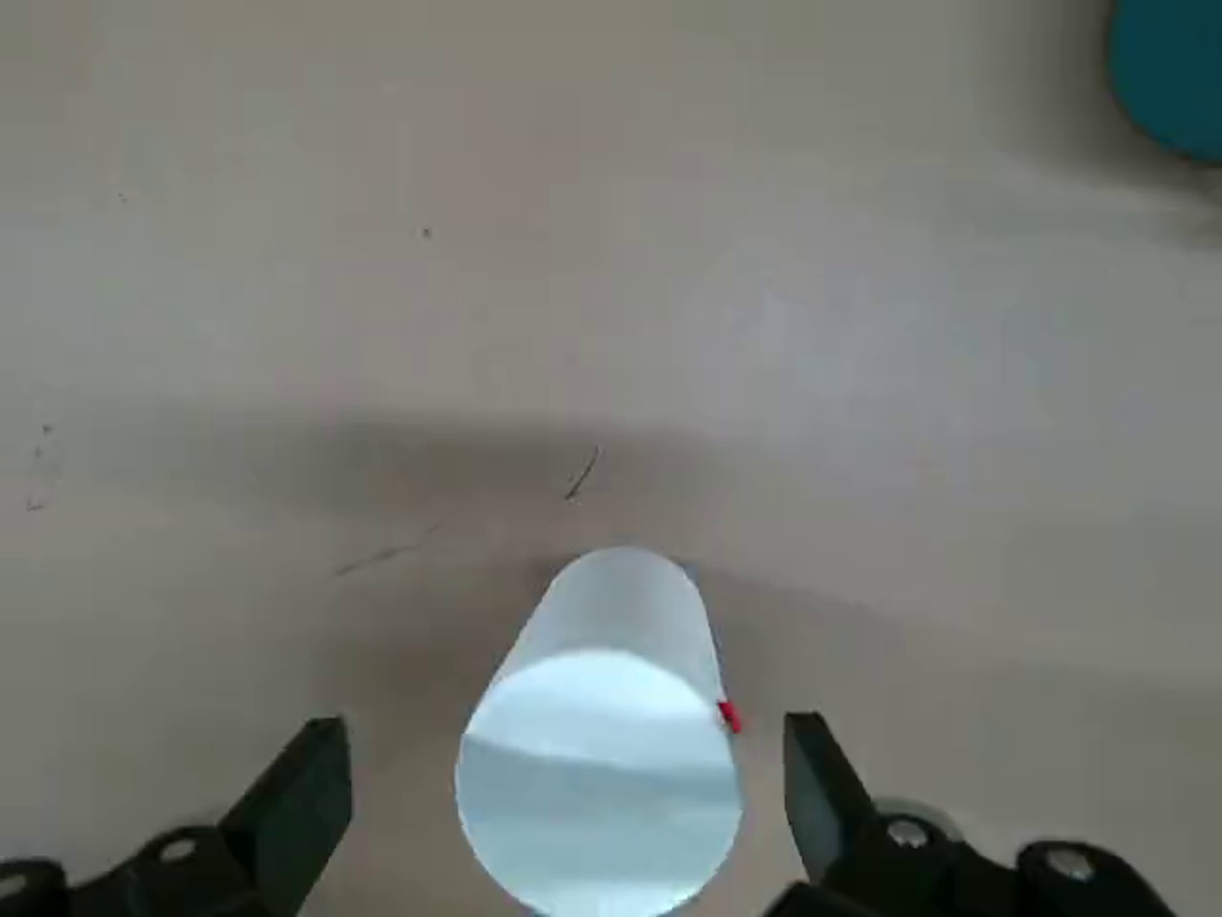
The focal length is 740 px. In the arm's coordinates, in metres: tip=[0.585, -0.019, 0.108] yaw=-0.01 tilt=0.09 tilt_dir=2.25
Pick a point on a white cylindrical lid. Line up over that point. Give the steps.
White cylindrical lid: pixel (608, 763)
Where the gripper would land: (573, 720)
Error right in the picture: about 0.009 m
Error up in the picture: about -0.004 m
Picture right, in the arm's axes = (cos(yaw), sin(yaw)) = (cos(-0.01), sin(-0.01)) = (1.000, -0.010)
Picture up, in the arm's axes = (-sin(yaw), cos(yaw)) = (0.010, 1.000)
Move = error right * picture right + error up * picture up = 0.009 * (1.000, -0.010) + (-0.004) * (0.010, 1.000) = (0.009, -0.004) m
Target = tip + move = (0.585, -0.019) + (0.009, -0.004) = (0.594, -0.023) m
Distance to move = sqrt(0.009^2 + (-0.004)^2) = 0.010 m
Already lined up (within 0.02 m)? 0.010 < 0.02, so yes
